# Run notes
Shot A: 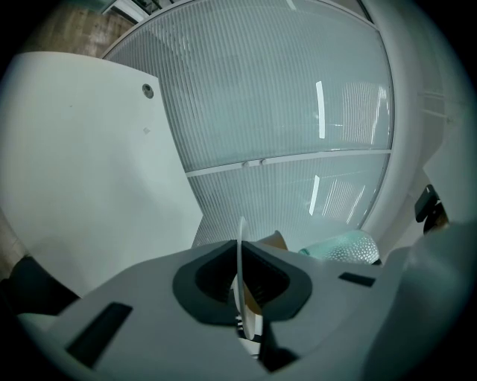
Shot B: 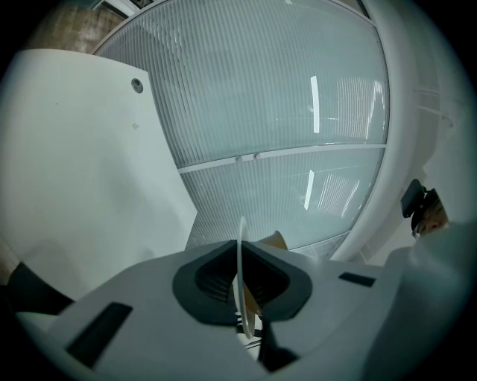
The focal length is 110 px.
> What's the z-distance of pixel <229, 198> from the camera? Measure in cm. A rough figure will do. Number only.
74
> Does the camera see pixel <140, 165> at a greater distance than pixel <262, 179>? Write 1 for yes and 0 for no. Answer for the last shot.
0
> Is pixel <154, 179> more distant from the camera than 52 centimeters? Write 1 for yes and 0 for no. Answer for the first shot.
0
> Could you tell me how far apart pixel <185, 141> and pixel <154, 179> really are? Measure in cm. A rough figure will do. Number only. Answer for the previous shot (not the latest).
31
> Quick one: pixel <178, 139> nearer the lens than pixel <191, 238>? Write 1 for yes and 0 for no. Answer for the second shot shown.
1
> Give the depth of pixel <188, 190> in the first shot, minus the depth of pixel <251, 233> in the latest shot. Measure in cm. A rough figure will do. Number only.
-36
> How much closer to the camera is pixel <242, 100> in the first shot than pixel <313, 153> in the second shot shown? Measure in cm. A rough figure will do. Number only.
14
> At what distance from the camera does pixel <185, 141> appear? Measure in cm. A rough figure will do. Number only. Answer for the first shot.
56
